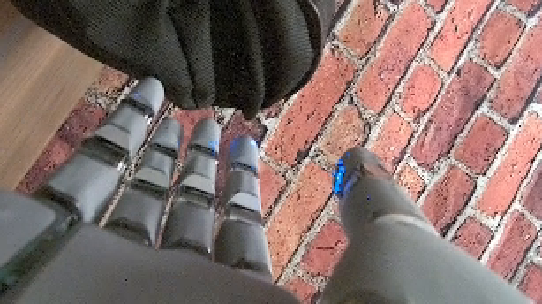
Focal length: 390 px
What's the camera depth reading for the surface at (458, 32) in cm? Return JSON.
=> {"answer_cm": 69.2}
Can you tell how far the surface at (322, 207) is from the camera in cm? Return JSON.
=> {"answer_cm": 62.8}
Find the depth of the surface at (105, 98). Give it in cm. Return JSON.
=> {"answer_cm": 55.1}
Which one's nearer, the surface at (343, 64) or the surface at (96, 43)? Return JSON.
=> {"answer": "surface at (96, 43)"}
